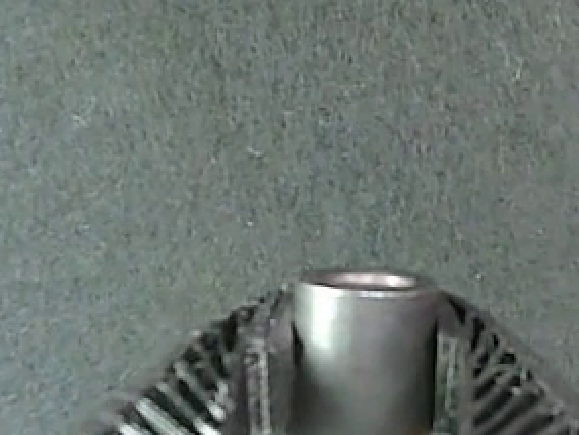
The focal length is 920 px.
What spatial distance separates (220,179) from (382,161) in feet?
0.107

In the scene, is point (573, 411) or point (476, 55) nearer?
point (573, 411)

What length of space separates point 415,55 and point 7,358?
10.3cm

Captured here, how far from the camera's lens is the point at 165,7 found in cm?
18.3

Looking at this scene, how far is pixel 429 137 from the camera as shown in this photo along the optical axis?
0.174m

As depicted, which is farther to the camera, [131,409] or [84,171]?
[84,171]

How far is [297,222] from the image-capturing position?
181 mm

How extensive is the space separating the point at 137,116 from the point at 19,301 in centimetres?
4.5

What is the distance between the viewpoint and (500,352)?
117 mm

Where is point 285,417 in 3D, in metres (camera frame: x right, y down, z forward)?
(0.000, 0.028, 0.129)

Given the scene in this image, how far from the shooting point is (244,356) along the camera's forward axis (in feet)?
0.397

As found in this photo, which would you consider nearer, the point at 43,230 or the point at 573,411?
the point at 573,411

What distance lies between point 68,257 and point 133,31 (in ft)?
0.155

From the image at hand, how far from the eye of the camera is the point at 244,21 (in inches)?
7.07

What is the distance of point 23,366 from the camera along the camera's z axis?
0.642 feet

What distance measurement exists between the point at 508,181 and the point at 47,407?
0.103 meters

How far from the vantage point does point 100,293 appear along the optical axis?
0.626ft

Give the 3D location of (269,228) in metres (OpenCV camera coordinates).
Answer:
(-0.004, 0.002, 0.182)

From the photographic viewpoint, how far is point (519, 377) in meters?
0.112

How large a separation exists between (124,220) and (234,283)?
0.084 ft

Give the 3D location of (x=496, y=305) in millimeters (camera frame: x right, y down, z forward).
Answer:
(39, 17, 174)
